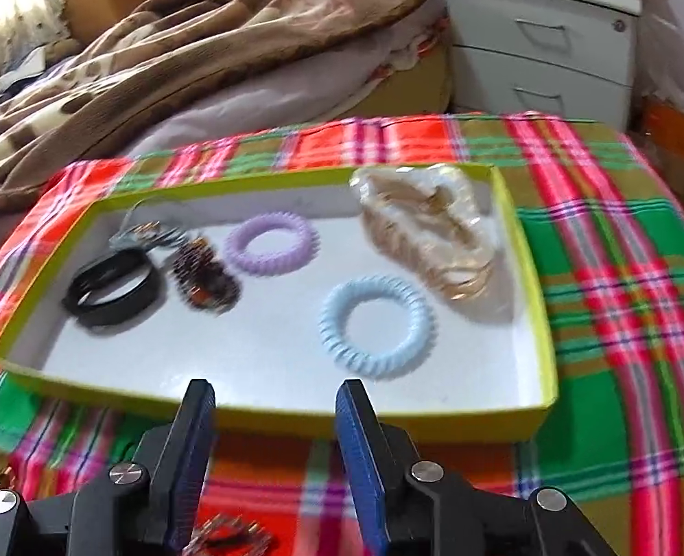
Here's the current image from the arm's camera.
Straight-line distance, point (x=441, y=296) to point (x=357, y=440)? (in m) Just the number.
0.129
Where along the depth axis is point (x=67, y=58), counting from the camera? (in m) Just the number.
1.735
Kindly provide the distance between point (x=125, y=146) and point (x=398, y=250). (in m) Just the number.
0.441
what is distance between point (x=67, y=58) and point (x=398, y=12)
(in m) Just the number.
2.072
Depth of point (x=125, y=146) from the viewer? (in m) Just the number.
0.487
